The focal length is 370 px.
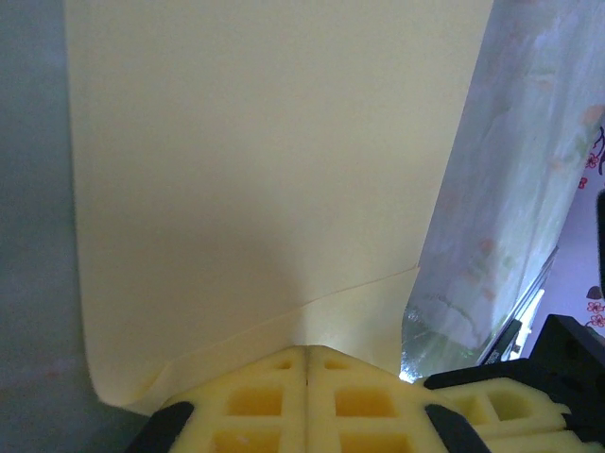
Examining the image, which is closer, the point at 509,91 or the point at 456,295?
the point at 509,91

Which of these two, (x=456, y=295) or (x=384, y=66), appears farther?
(x=456, y=295)

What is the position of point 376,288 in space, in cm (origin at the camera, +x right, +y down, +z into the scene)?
(2.2, 1.9, 11.3)

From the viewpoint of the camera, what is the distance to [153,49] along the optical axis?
0.045 meters

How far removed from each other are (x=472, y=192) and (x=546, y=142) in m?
0.128

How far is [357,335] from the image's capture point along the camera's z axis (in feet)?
0.373

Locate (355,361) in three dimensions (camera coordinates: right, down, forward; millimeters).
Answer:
(12, 29, 80)

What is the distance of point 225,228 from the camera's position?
62 mm

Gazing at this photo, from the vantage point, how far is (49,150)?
0.132ft

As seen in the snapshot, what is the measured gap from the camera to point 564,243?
1.838ft

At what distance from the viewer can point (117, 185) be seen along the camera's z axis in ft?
0.153

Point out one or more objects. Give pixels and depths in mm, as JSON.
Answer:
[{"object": "sheet", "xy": [255, 160], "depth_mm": 62}]

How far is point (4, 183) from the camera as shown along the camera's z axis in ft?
0.126

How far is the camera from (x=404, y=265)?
0.124 metres

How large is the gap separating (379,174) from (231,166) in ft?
0.151

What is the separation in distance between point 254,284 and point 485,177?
133 millimetres

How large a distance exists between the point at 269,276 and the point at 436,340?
14.9 cm

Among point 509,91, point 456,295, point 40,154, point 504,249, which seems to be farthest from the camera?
point 504,249
